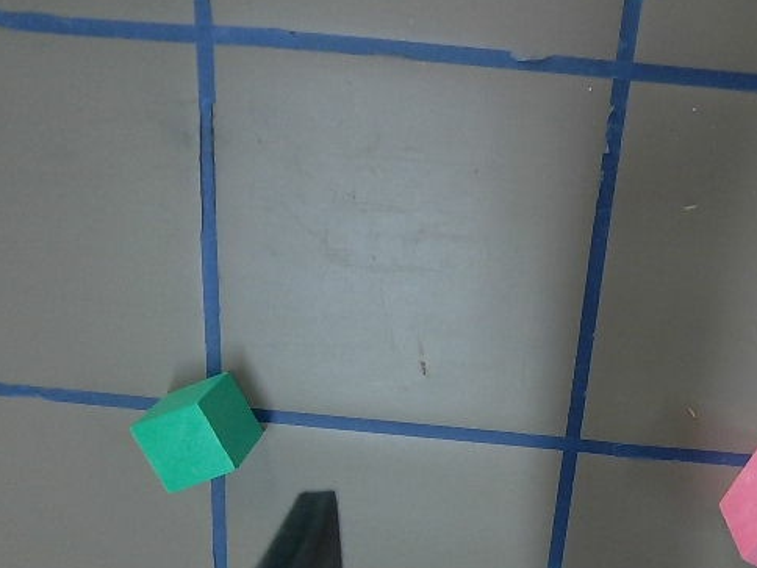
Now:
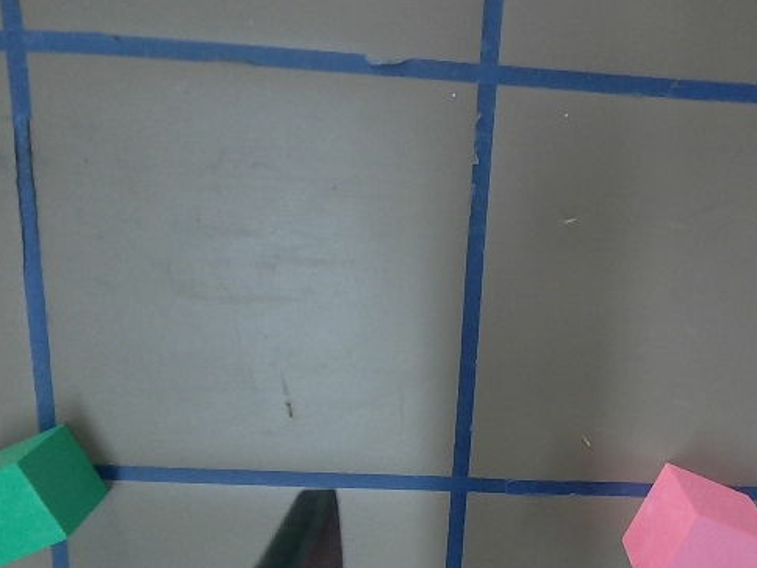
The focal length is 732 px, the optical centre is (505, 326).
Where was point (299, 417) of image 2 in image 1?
[431, 376]
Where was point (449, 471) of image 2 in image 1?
[563, 432]
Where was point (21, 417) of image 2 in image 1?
[192, 363]
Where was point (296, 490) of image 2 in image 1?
[424, 441]
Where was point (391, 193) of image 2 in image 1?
[527, 177]
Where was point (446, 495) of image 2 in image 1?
[558, 453]
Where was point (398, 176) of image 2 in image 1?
[534, 162]
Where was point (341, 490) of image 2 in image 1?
[463, 443]
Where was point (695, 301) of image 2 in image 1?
out of view
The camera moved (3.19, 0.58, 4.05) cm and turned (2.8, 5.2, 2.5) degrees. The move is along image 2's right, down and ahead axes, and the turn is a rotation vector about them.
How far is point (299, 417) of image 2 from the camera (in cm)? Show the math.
Same point in image 1: (431, 376)
Lens distortion: small
With the camera's turn undone = (431, 376) rotated by (-2.8, -5.2, -2.5) degrees = (366, 418)
Shift in x = 366 − 299 = 67 px
Pixels from centre = 366 − 505 = -139 px
Depth = (focal length × move right − pixels from centre × move ahead) / shift = (732 × 3.19 − (-139) × 4.05) / 67 = (2335.08 − (-562.95)) / 67 = 2898.03 / 67 = 43.3 cm
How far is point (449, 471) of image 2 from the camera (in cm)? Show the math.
Same point in image 1: (563, 432)
Lens distortion: small
With the camera's turn undone = (563, 432) rotated by (-2.8, -5.2, -2.5) degrees = (502, 467)
Shift in x = 502 − 449 = 53 px
Pixels from centre = 502 − 505 = -3 px
Depth = (focal length × move right − pixels from centre × move ahead) / shift = (732 × 3.19 − (-3) × 4.05) / 53 = (2335.08 − (-12.15)) / 53 = 2347.23 / 53 = 44.3 cm
